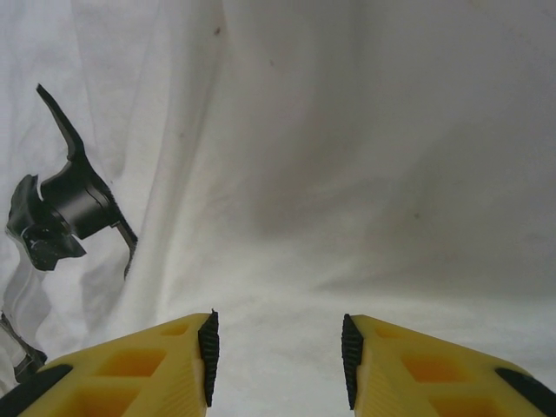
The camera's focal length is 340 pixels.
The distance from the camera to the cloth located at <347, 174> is eleven centimetres.
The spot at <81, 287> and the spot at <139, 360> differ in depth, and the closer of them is the spot at <139, 360>.
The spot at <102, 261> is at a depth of nineteen centimetres.
